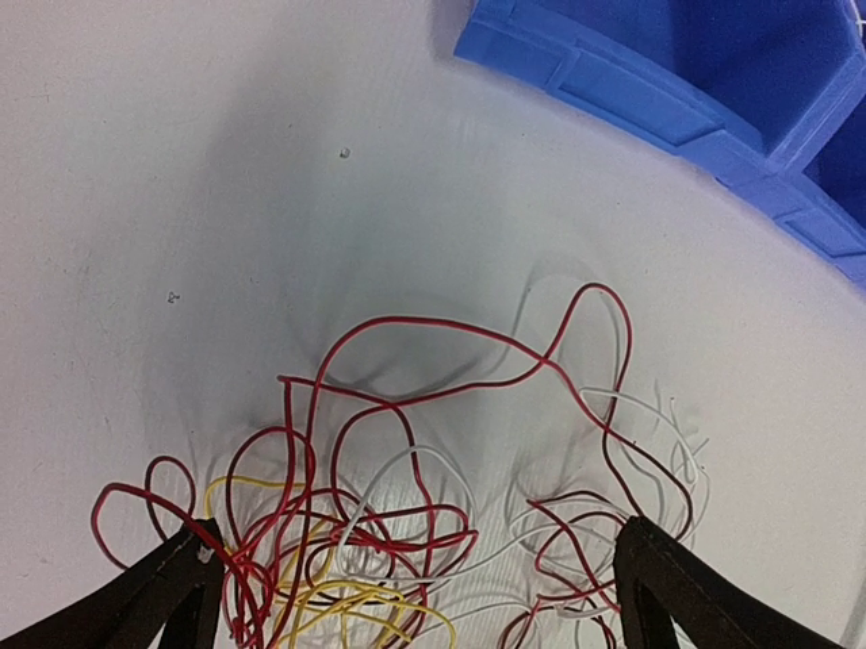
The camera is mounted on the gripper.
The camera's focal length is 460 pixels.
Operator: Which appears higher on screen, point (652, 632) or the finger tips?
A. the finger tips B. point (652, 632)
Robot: A
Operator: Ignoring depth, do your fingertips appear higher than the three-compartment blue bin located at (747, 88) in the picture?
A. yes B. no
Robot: B
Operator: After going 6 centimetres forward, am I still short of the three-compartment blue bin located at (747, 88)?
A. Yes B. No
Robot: A
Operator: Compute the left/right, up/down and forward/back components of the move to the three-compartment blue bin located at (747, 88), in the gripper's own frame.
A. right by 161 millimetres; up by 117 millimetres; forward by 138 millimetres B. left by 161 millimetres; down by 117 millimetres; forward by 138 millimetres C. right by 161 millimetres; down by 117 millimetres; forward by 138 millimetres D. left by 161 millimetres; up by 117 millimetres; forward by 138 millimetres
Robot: A
